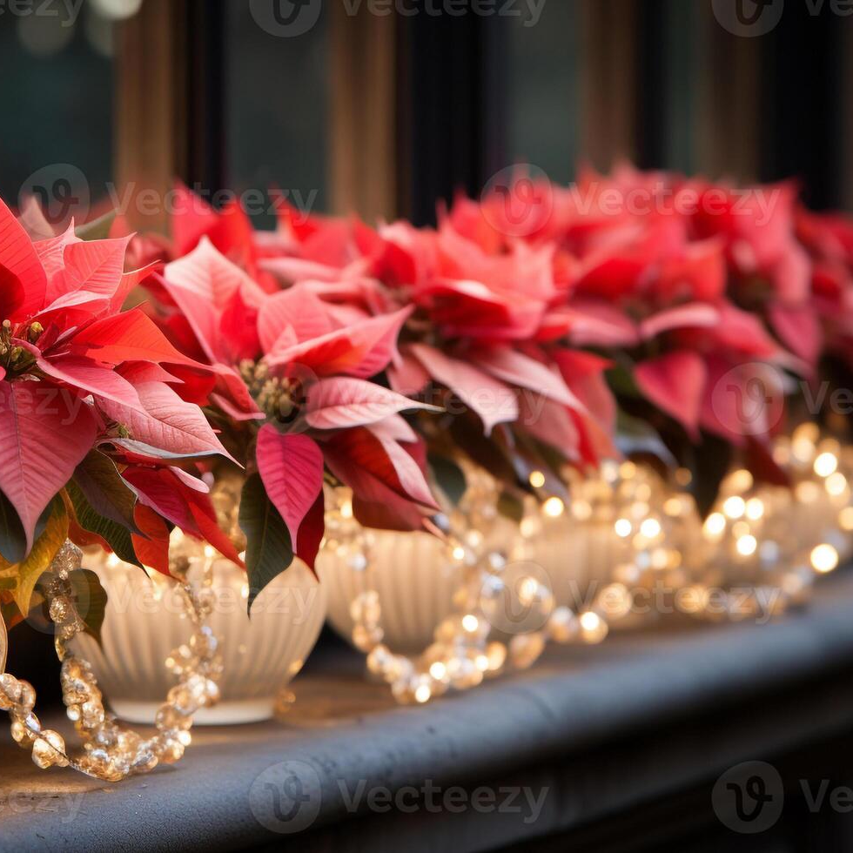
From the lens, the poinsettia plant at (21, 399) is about 1.01 m away.
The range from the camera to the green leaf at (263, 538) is 1.15 m.
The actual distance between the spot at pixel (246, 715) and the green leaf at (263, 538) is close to 0.21 m.
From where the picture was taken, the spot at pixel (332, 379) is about 1.18 m away.
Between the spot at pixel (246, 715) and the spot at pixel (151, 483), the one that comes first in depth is the spot at pixel (151, 483).
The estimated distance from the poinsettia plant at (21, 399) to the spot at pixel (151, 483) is 0.09 m.
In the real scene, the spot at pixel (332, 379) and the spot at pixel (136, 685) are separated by 0.24 m, point to point.
